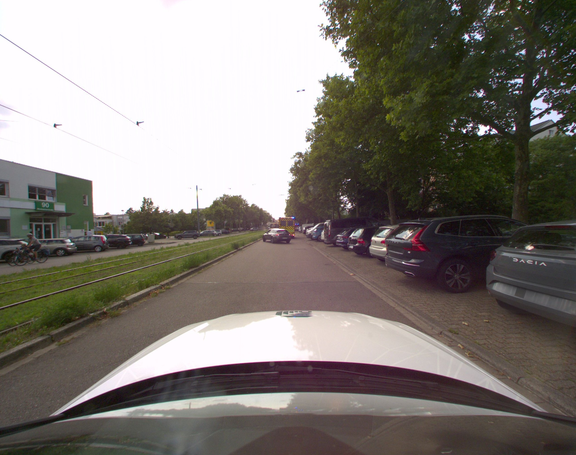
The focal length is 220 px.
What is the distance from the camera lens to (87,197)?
3285cm

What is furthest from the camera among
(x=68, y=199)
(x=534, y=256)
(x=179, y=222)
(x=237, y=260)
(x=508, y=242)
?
(x=179, y=222)

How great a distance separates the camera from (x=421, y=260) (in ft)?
15.8

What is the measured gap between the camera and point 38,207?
2618 centimetres

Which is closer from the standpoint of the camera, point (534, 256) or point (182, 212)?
point (534, 256)

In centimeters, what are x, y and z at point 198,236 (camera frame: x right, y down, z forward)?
(-1661, 172, 4116)

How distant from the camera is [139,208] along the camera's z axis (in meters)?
40.4

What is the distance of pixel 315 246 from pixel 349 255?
21.6 feet

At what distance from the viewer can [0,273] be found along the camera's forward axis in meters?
9.78

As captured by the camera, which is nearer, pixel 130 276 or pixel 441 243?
pixel 441 243

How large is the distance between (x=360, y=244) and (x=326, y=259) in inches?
68.2

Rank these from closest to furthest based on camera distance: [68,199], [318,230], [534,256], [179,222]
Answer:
[534,256], [318,230], [68,199], [179,222]

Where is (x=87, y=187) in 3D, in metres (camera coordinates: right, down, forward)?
(-29.55, -5.77, 32.96)

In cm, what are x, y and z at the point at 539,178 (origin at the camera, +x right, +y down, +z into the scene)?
(2744, -533, 2370)

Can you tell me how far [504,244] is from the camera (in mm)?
3242

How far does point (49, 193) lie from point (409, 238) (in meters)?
44.4

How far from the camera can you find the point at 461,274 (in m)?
4.71

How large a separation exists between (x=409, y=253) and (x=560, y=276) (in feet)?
8.26

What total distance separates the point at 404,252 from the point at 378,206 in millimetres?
23229

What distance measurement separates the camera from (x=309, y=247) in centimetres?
1687

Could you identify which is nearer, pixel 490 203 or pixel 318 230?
pixel 318 230

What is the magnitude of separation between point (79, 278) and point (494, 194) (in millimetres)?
38372

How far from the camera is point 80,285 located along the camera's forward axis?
624 centimetres
